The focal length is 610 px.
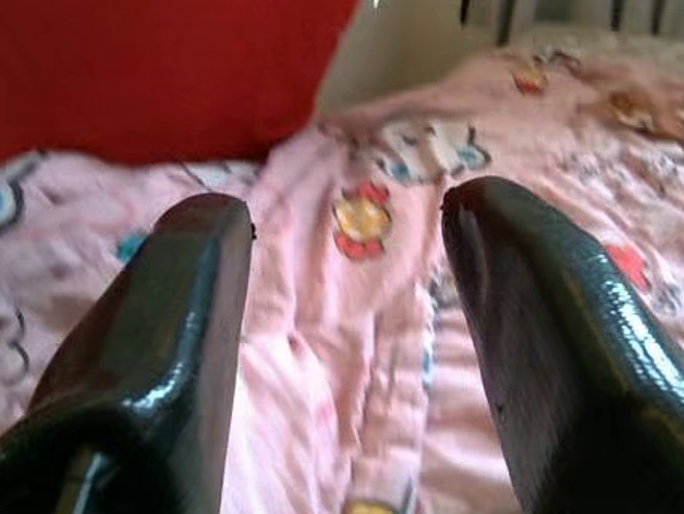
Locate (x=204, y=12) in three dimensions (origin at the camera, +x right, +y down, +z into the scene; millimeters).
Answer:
(-133, -233, 560)

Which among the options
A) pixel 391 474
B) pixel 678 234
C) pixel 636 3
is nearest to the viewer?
pixel 391 474

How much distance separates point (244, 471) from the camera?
336 mm

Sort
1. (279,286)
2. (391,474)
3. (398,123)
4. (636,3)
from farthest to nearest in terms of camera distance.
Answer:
1. (636,3)
2. (398,123)
3. (279,286)
4. (391,474)

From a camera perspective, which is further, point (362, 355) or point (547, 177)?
point (547, 177)

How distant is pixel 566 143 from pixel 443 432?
548 mm

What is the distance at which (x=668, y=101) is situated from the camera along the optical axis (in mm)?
926

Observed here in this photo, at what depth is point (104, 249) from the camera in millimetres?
497

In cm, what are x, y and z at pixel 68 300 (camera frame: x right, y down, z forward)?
(-21.5, 3.4, 46.4)

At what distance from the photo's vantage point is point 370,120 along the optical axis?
34.37 inches

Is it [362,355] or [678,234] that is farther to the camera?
[678,234]

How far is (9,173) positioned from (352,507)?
0.405m

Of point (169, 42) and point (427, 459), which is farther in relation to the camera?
point (169, 42)

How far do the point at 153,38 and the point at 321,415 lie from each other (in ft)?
1.210

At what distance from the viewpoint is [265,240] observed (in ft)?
1.931

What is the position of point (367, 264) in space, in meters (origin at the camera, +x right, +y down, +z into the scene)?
(0.024, 0.007, 0.603)

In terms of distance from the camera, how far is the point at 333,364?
0.466 metres

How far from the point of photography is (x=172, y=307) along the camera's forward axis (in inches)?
2.52

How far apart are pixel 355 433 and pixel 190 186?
32.2cm

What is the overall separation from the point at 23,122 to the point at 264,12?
265mm

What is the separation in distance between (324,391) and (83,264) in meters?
0.224

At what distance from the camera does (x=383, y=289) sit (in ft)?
1.851

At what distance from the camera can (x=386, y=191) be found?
704 millimetres
